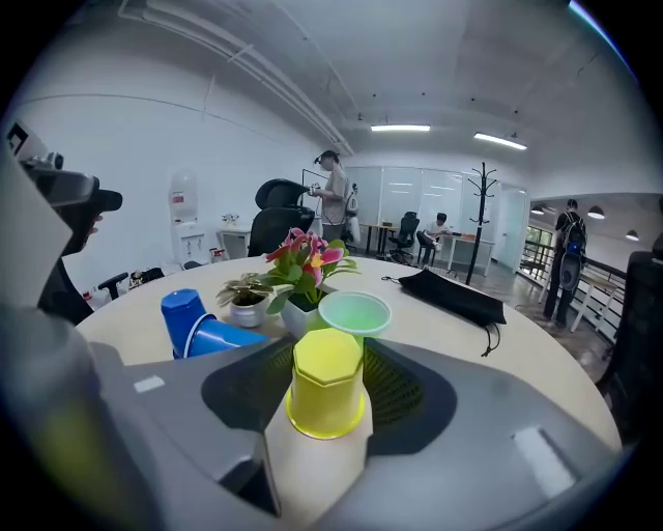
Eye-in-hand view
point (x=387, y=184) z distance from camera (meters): 3.9
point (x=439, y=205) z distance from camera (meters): 3.5
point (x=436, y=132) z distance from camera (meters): 2.9
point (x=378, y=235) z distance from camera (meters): 4.2
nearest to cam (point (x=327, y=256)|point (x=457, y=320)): point (x=327, y=256)
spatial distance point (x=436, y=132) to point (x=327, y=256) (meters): 5.3
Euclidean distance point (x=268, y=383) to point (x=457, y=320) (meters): 0.3
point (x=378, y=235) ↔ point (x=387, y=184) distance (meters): 1.5
